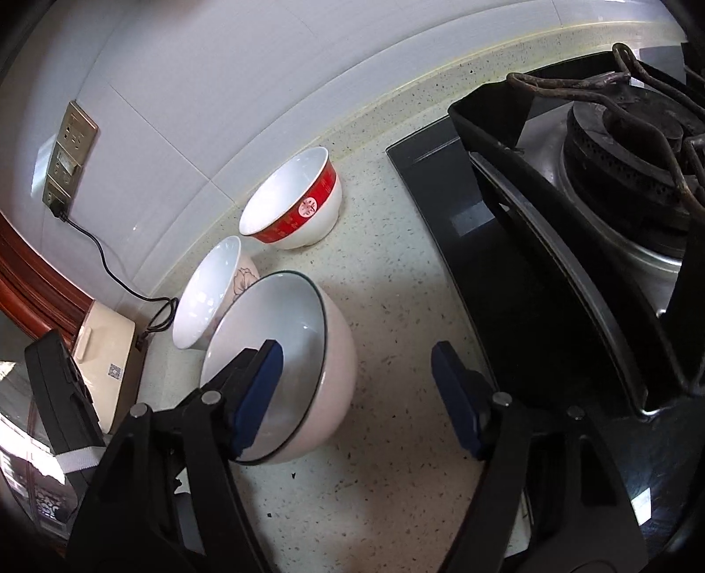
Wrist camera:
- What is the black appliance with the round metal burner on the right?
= It is a gas stove.
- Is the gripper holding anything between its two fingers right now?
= No, the gripper is open and nothing is held between its fingers.
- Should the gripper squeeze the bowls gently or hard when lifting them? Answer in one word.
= Gently
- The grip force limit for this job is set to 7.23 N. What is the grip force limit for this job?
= The grip force limit is 7.23 N.
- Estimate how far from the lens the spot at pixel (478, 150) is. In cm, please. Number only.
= 15.0
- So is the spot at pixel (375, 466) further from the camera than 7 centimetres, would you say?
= yes
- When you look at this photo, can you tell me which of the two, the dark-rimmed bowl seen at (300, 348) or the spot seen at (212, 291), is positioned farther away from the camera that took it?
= spot seen at (212, 291)
